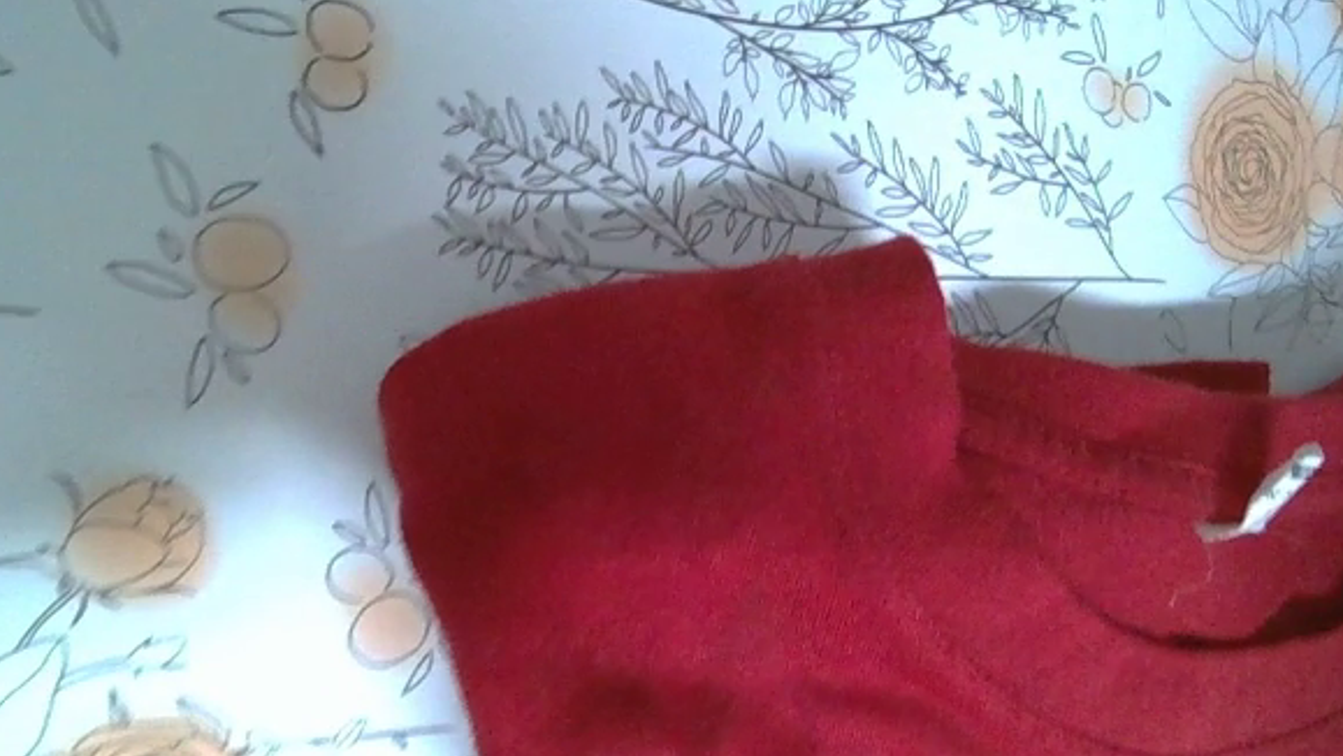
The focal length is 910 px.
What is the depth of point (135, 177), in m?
0.127
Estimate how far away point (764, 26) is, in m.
0.159
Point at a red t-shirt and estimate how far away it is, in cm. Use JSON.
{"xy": [766, 548], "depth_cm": 14.2}
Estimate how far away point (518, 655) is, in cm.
13.7
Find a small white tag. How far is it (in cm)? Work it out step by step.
Position in the image: (1276, 490)
Endpoints: (1212, 541), (1323, 457)
Span in pixels = √((1323 − 1212)² + (541 − 457)²) = 139 px
True span ≈ 2.7 cm
Distance from the camera = focal length × true span ÷ span in pixels = 910 × 2.7 ÷ 139 = 17.7 cm
